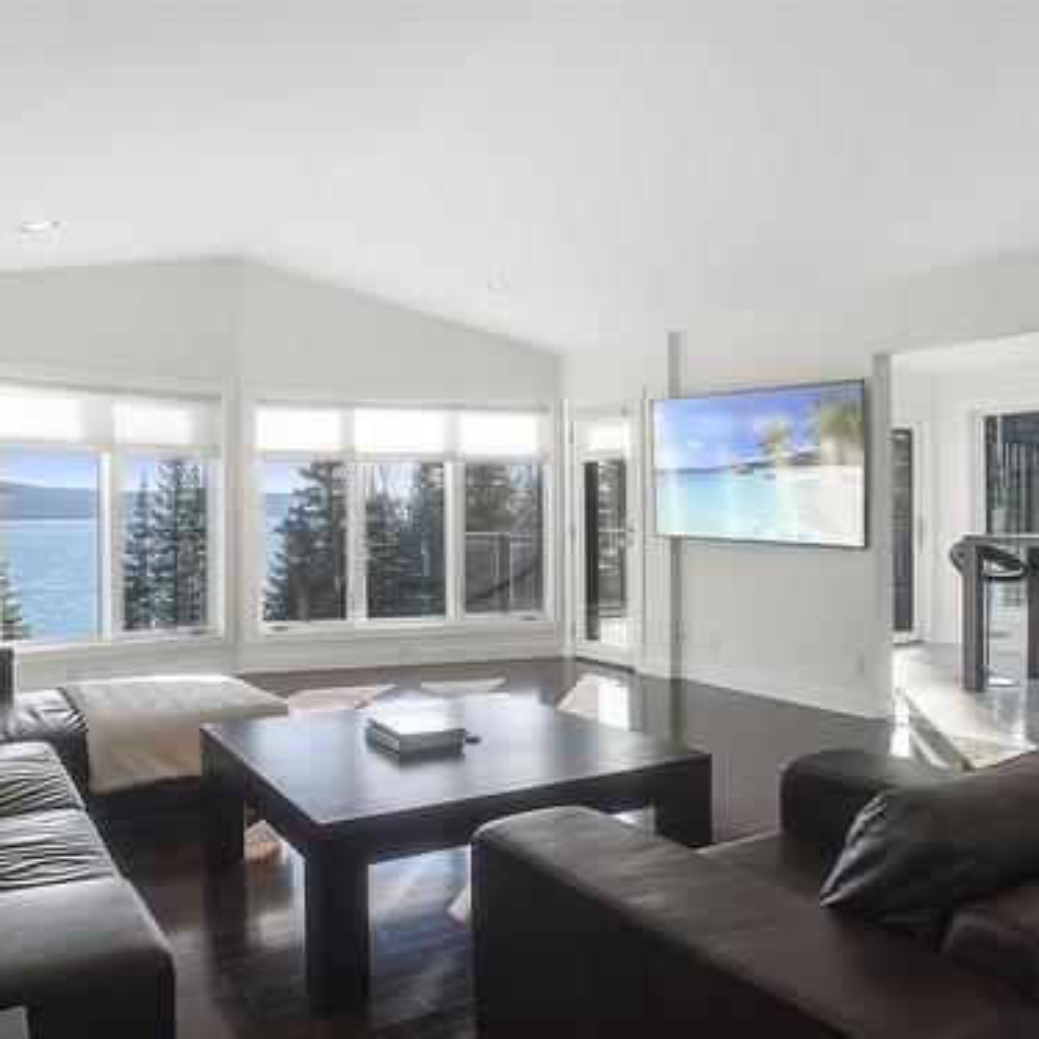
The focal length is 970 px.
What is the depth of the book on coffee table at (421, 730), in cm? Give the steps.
Edges: (365, 737), (469, 732)
Real size: about 32.4 cm
Size in the image = sqrt((469 - 365)^2 + (737 - 732)^2) = 104 px
Depth = focal length * real size / size in the image = 970 * 32.4 / 104 = 302.2 cm
